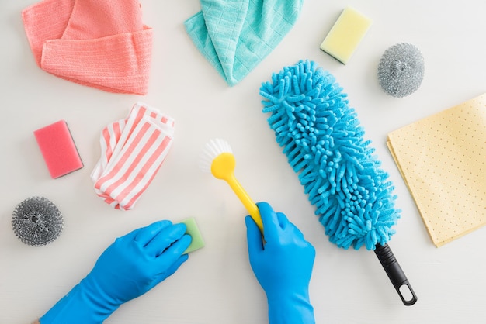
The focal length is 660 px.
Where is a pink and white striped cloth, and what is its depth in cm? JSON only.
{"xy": [132, 155], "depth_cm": 112.0}
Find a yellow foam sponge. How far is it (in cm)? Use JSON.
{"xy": [345, 35], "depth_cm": 113.6}
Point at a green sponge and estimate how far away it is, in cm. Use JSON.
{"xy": [193, 235], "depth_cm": 112.8}
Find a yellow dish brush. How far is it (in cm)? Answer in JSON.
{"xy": [226, 172], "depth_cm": 109.2}
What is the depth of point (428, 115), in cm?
115.6
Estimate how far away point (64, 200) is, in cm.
114.3
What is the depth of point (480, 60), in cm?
116.4
